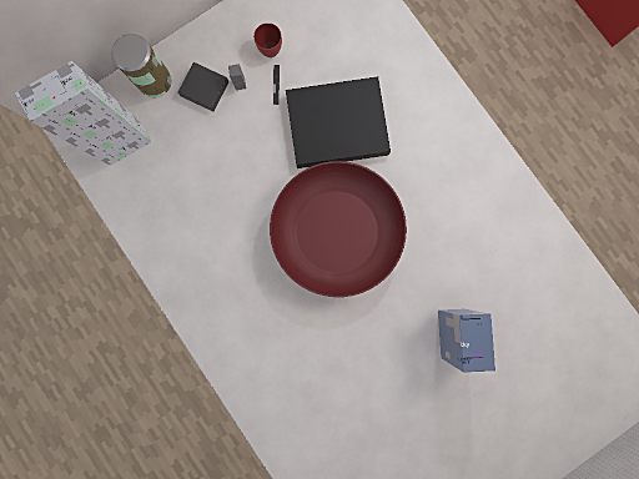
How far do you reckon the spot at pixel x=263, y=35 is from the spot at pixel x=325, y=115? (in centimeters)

20cm.

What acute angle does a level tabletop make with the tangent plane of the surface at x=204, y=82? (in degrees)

0°.

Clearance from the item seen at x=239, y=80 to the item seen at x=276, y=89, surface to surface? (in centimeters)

5cm.

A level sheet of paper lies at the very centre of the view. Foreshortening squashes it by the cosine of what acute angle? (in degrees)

5°.

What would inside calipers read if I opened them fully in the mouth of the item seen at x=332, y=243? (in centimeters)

23cm.

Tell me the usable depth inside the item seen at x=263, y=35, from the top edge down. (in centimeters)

5cm.

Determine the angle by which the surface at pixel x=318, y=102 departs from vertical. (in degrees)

90°.

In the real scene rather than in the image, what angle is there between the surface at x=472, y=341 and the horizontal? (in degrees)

0°.

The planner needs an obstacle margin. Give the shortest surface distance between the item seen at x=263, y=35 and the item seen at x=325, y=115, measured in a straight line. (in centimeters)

7cm.

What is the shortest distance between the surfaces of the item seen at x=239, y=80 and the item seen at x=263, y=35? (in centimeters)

5cm.

